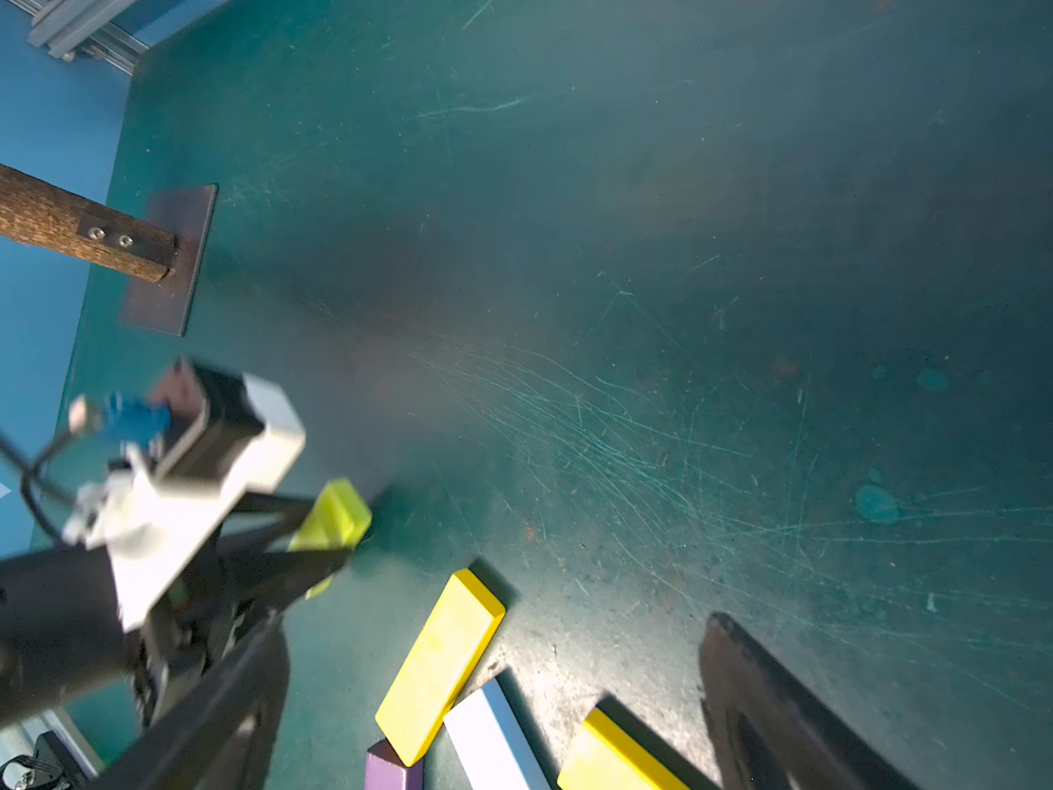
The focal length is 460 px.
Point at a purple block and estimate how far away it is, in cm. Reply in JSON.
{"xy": [393, 784], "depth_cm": 24.2}
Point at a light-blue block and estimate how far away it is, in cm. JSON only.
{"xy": [504, 773], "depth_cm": 21.5}
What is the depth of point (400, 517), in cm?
28.0
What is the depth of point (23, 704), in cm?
16.3
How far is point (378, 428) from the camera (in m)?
0.299
